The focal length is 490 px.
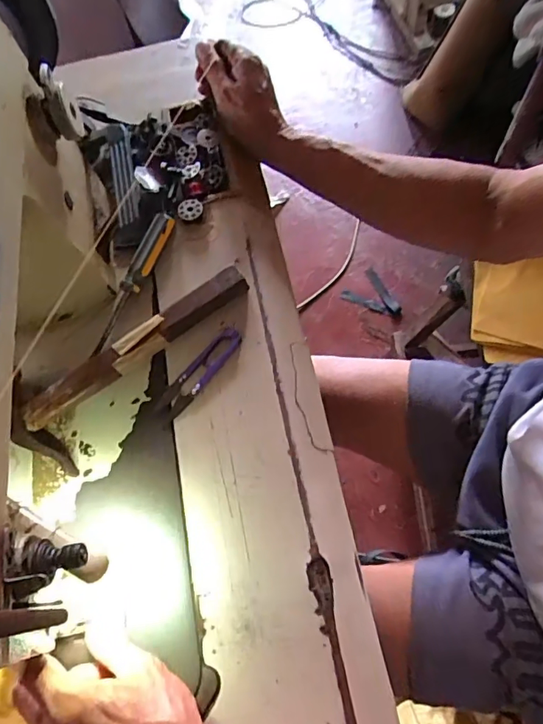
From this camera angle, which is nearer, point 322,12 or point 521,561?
point 521,561

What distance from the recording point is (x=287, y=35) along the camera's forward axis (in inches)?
70.63

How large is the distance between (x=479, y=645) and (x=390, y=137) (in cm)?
152.9

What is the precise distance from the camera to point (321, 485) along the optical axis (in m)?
0.39

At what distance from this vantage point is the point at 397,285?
1331mm

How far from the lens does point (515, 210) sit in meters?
0.41

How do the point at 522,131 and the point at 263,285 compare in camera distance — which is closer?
the point at 263,285

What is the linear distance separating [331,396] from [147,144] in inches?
13.92

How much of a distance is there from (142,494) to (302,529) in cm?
13.1

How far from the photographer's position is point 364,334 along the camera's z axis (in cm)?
131.9

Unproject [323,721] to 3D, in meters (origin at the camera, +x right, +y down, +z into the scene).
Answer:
(0.034, 0.237, 0.320)

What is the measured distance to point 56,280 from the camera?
0.44 metres

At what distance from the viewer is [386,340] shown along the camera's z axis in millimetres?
1289

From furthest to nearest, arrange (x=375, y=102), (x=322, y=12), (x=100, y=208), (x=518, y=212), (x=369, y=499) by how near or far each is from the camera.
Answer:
(x=322, y=12) → (x=375, y=102) → (x=369, y=499) → (x=100, y=208) → (x=518, y=212)

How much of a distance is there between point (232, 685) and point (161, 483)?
5.95 inches

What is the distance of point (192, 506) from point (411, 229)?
1.124 feet

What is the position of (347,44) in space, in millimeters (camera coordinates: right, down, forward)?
(278, -1167, 1779)

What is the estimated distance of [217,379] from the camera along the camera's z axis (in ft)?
1.38

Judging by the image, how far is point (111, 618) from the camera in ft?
1.14

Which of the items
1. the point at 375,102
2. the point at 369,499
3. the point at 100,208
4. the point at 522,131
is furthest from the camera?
the point at 375,102

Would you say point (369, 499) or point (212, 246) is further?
point (369, 499)

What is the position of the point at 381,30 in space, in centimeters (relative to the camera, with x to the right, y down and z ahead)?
(42.4, -127.3, 186.3)

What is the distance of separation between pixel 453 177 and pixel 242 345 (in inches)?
10.12
